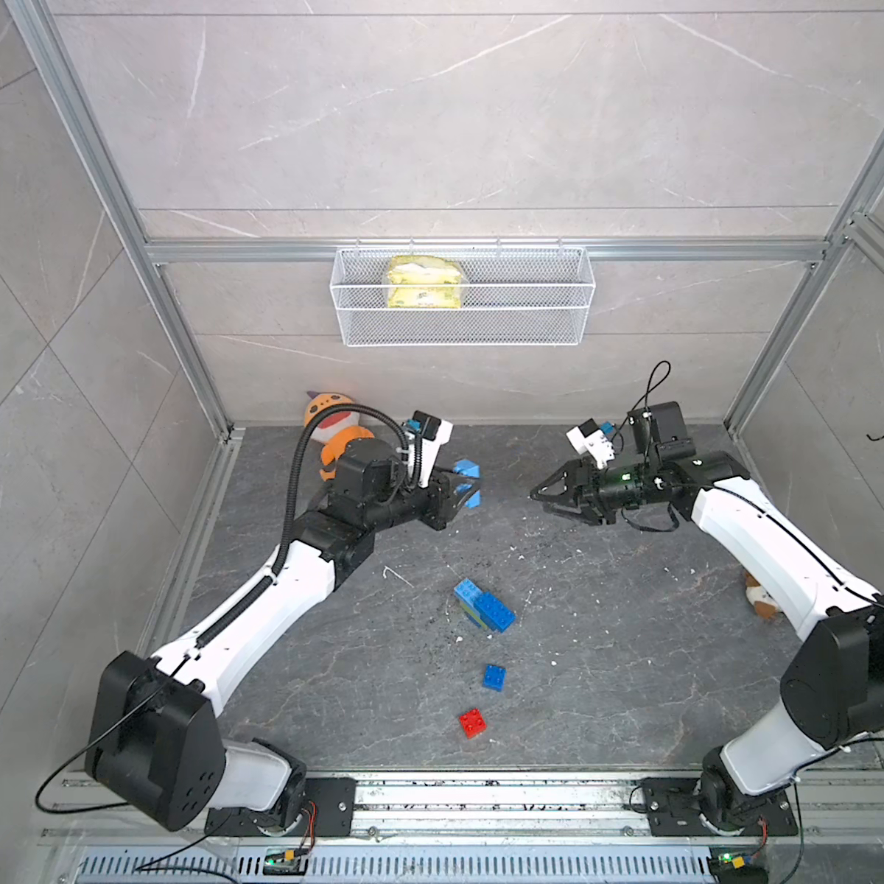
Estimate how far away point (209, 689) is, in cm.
43.2
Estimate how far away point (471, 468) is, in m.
0.759
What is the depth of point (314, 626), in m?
0.927
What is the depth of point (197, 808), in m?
0.449
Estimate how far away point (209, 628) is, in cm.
47.2
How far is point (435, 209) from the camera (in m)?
0.893
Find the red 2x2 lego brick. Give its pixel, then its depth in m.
(473, 722), 0.812 m
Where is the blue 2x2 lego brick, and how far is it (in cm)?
(494, 678), 84.9 cm
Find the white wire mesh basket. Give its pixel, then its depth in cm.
(411, 297), 88.3 cm
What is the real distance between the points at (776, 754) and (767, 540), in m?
0.238
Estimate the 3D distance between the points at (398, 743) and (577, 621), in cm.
35.7
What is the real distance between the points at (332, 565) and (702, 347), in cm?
91.8
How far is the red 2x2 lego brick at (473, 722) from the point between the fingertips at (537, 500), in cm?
35.0
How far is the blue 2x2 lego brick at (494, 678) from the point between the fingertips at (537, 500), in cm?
29.4
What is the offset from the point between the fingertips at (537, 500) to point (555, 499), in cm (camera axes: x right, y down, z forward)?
1.7, -0.5, -5.5
